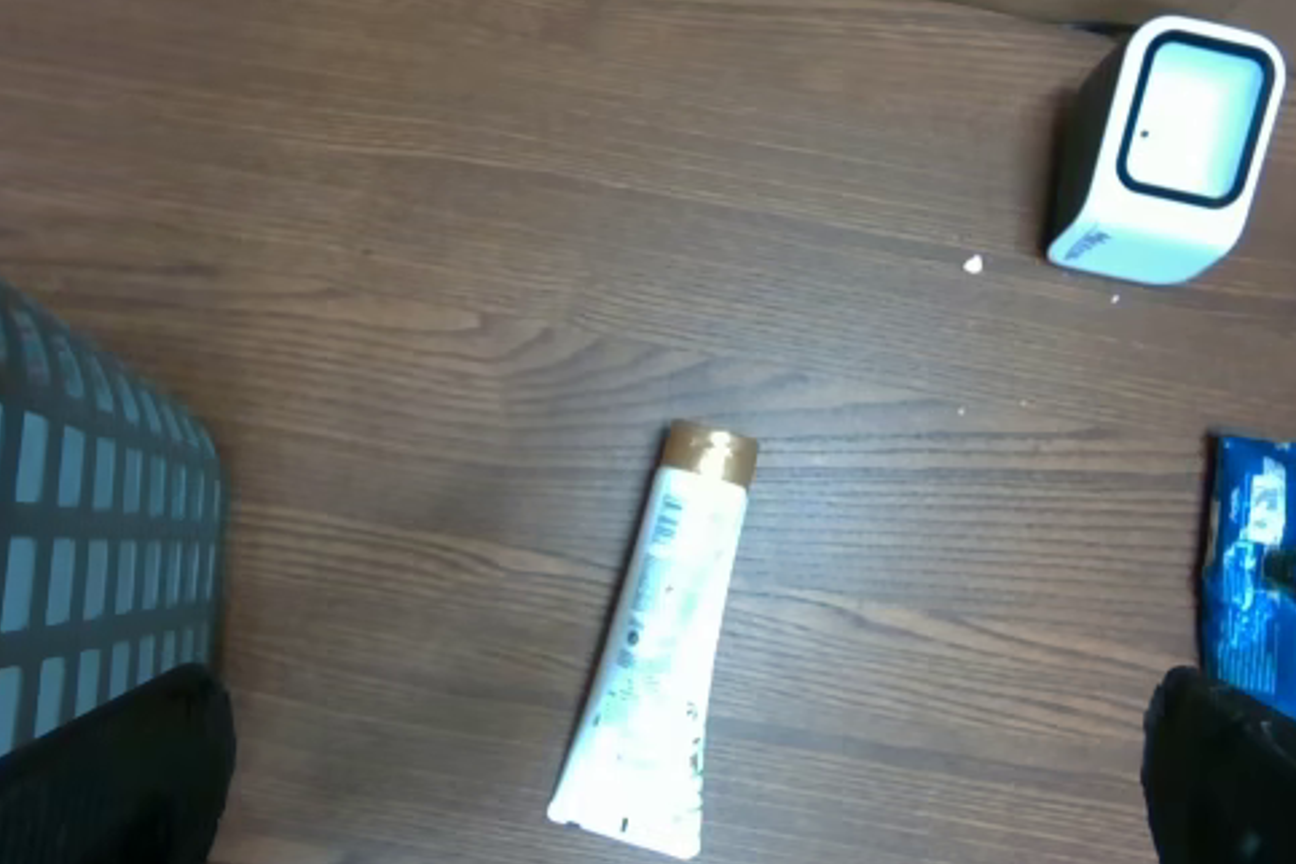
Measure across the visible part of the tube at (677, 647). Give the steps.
Actual size ≈ 20.9 cm
Opposite edges: (620, 838), (740, 439)
Size in pixels = sqrt((740 - 620)^2 + (838 - 439)^2) = 417 px
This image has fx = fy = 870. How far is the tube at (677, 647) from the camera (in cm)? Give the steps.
Depth = focal length * actual size / size in pixels = 870 * 20.9 / 417 = 43.6 cm
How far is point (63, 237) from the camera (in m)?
0.48
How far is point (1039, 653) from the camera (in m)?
0.48
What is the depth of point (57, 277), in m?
0.47
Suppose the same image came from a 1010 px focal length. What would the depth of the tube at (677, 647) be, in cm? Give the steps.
Depth = focal length * actual size / size in pixels = 1010 * 20.9 / 417 = 50.6 cm
